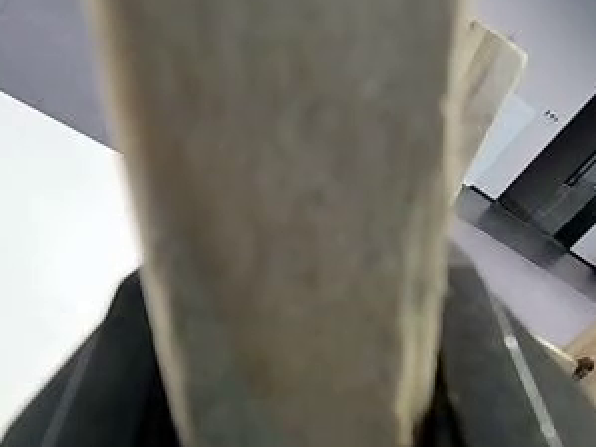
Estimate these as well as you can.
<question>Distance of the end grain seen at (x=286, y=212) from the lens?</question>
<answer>~54 millimeters</answer>
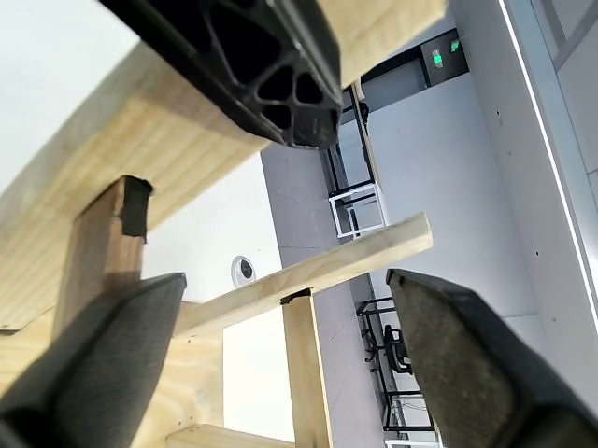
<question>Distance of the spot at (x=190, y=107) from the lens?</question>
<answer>~74 millimeters</answer>
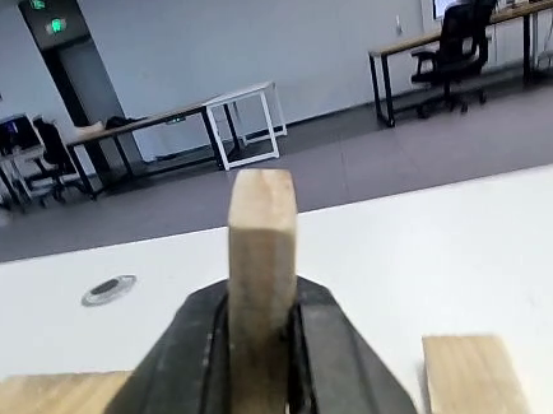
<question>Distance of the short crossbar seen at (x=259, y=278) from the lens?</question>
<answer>~73 millimeters</answer>
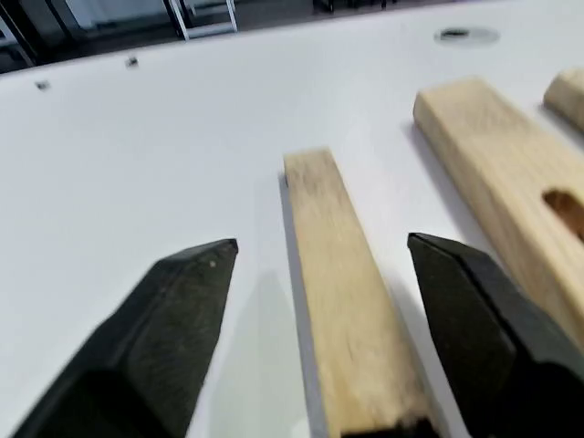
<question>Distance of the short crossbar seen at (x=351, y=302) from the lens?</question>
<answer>~93 millimeters</answer>
